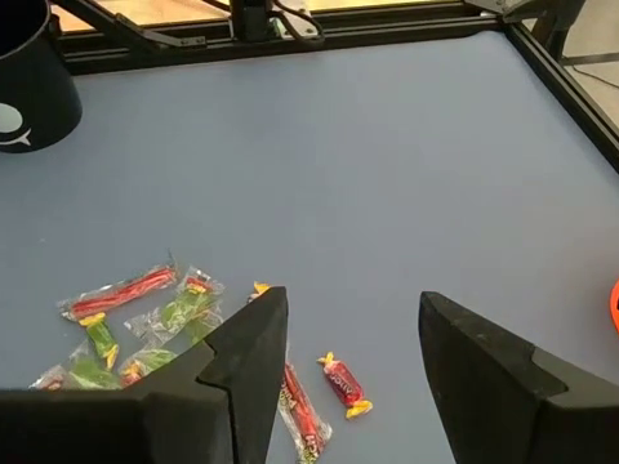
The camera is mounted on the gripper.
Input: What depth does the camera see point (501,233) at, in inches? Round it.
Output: 16 inches
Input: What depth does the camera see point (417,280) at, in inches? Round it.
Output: 15 inches
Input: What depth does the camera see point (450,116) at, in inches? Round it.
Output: 20 inches
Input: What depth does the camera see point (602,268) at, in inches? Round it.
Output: 15 inches
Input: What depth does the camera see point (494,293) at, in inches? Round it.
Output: 14 inches
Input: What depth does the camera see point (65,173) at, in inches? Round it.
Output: 17 inches
